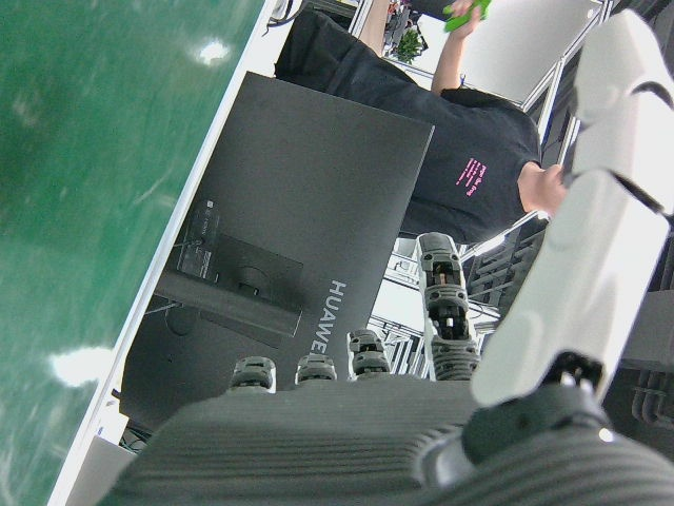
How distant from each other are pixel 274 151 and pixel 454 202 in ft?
2.779

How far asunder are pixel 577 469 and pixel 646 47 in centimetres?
7.1

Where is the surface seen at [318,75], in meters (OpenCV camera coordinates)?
(-0.056, -0.513, 1.383)

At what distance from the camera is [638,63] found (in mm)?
83

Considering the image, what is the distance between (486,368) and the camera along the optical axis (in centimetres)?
8.0

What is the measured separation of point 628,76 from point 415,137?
0.515 meters

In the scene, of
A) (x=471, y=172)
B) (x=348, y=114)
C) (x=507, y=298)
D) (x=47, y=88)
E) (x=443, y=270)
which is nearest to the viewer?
(x=507, y=298)

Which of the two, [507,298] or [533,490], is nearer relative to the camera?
[533,490]

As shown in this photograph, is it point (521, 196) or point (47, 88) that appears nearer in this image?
point (47, 88)

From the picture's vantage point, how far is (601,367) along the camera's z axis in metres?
0.071

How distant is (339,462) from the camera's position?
7.7cm

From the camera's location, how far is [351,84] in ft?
4.495

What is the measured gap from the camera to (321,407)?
0.092 m

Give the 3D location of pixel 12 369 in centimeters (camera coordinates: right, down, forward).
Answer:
(-10.6, 3.7, 15.8)

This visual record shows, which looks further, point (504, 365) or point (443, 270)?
point (443, 270)

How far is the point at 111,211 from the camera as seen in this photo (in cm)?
18.5

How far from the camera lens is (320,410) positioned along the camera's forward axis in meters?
0.091

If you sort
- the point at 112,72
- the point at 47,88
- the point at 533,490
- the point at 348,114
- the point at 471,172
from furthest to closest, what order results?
the point at 471,172 → the point at 348,114 → the point at 112,72 → the point at 47,88 → the point at 533,490

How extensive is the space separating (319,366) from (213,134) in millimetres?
145

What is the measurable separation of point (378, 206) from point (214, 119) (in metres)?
0.353

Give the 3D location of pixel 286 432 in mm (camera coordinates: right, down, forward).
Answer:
(-9, 30, 83)

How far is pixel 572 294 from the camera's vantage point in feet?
0.236

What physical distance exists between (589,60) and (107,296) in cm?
20.0
